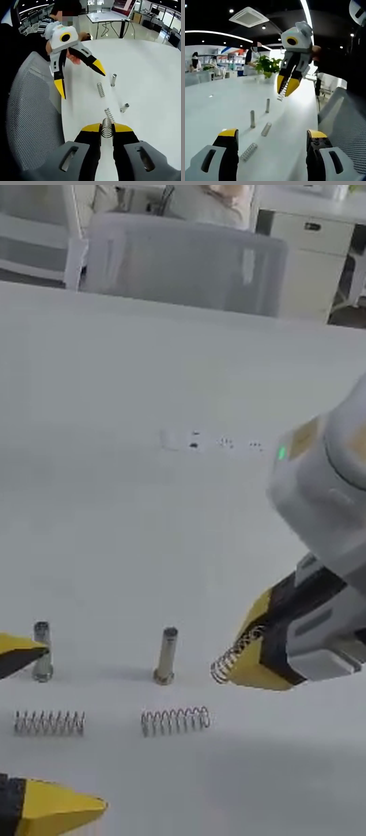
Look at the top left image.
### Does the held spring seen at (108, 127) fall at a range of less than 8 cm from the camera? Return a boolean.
false

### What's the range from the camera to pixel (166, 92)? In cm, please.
22.6 cm

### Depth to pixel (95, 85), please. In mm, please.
290 mm

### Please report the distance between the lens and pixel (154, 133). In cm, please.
16.9 cm

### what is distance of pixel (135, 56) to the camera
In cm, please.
34.5 cm

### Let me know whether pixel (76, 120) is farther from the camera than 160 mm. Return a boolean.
true

